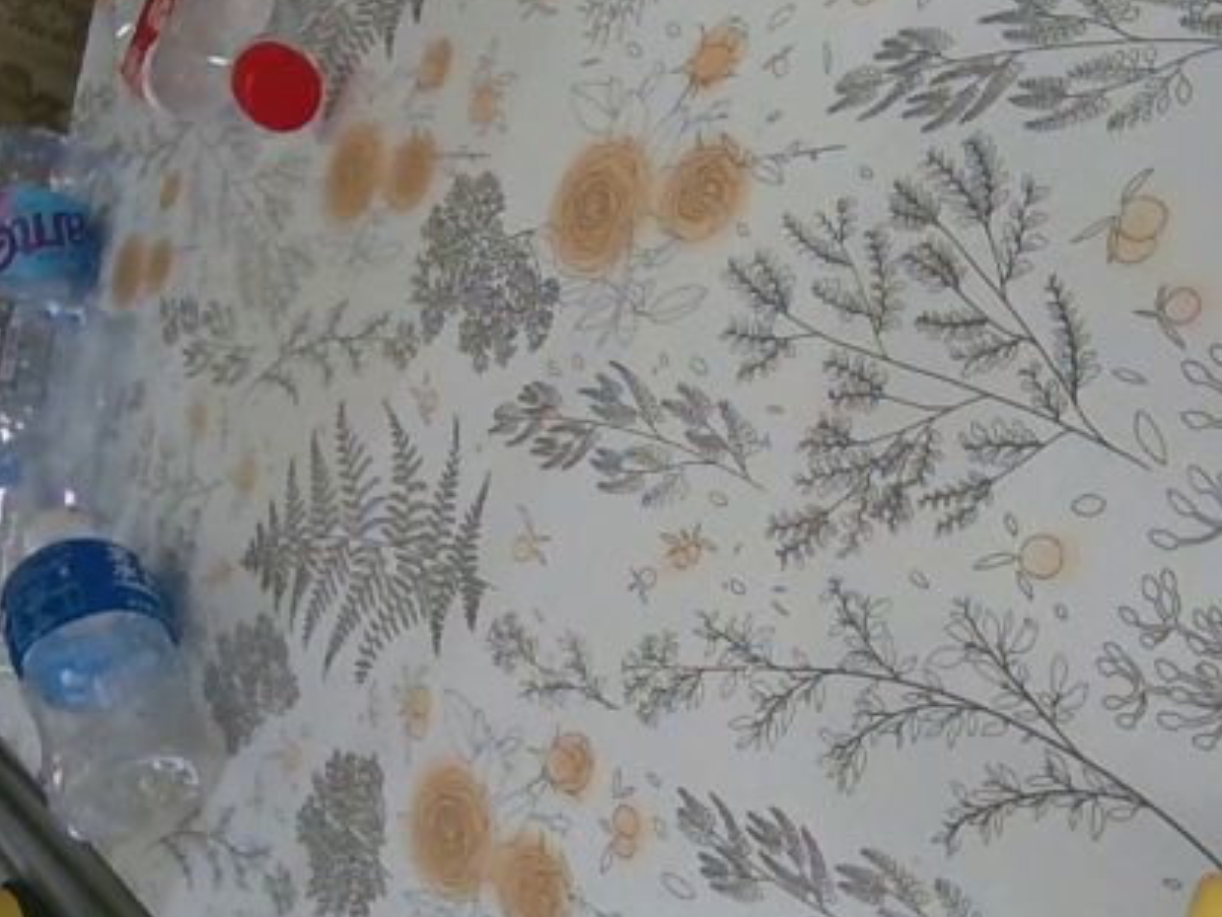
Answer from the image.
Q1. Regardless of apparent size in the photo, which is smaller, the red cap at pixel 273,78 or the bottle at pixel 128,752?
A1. red cap

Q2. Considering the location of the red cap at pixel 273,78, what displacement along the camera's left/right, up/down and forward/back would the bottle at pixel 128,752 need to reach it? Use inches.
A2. right by 2.6, up by 10.4, back by 1.1

